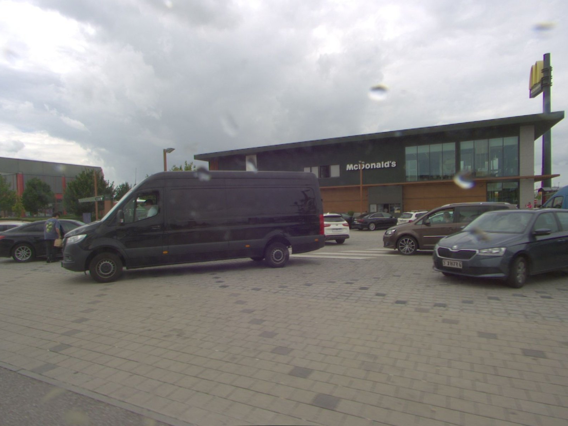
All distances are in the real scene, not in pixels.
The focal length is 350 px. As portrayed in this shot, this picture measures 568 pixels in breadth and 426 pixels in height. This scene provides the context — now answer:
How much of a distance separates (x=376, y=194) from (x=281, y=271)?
1238 inches

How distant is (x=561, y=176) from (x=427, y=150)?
1168 cm

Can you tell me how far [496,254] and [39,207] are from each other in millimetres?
72608

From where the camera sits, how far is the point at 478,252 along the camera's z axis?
22.0 feet

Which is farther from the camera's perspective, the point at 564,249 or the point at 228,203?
the point at 228,203

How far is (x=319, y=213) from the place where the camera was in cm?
1016

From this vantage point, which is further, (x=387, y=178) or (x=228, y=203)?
(x=387, y=178)

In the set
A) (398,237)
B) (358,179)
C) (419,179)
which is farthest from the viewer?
(358,179)

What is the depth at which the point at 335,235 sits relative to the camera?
16034 millimetres

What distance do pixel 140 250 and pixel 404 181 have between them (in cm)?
3459

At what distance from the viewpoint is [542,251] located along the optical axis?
271 inches

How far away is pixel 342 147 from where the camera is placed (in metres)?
41.2

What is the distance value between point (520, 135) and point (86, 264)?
3811cm

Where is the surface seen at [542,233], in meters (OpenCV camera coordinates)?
(4.99, 0.37, 6.85)

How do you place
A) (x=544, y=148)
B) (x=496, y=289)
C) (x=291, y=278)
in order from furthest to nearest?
(x=544, y=148), (x=291, y=278), (x=496, y=289)

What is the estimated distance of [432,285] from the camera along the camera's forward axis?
707cm

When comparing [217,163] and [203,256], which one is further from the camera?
[217,163]

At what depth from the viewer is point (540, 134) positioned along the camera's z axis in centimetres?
3806

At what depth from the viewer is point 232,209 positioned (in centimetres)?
919

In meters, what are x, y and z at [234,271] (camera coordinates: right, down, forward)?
(-1.33, 1.50, 9.31)

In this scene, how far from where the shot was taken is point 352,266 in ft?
31.8

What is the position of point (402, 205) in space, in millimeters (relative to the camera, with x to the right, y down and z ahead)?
(12528, -815, 37409)

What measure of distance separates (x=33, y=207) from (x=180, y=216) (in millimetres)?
67204
